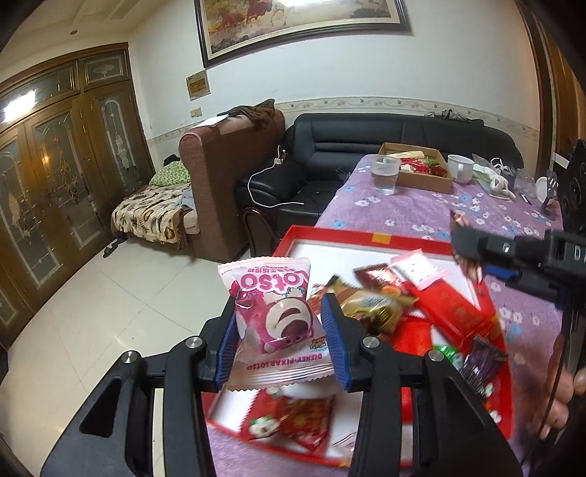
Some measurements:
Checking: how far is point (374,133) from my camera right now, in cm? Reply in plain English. Measured from the camera, point (374,133) is 132.8 centimeters away.
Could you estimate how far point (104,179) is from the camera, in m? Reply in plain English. The range from the camera to point (104,179) is 2.108 meters.
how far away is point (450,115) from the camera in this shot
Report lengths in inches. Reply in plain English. From the viewpoint of this photo, point (450,115) is 44.0 inches away.
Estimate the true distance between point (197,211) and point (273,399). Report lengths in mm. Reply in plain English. The real-world distance between point (197,211) and point (273,399) is approximately 1383 millimeters.
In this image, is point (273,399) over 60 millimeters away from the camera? yes
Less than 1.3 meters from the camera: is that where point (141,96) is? no
